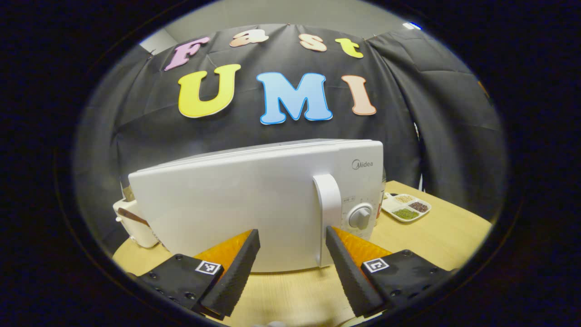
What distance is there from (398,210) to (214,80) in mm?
1008

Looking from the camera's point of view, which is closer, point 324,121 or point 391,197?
point 391,197

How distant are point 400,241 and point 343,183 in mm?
299

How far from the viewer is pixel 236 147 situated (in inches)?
23.52

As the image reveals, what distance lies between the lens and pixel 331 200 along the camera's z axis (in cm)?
14.5

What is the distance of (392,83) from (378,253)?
3.870 ft

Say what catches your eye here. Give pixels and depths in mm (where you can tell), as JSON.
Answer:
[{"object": "microwave oven", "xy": [254, 200], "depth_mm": 164}, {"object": "upright door handle", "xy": [327, 213], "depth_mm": 146}, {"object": "tabletop", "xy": [290, 295]}, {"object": "control knob", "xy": [360, 216], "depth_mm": 189}]

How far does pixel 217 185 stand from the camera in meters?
0.156

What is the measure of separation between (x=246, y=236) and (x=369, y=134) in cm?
80.7

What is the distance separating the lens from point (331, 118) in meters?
0.683

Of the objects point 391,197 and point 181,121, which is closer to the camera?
point 391,197

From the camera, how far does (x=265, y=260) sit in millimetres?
187

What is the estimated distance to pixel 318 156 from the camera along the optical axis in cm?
16.3

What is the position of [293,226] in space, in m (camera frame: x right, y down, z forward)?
(0.004, 0.092, 0.177)

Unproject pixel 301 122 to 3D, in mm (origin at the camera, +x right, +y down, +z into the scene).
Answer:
(54, -230, 654)

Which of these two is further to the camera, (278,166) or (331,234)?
(278,166)

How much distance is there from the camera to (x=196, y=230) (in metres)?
0.164

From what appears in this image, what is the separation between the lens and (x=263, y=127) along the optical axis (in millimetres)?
617
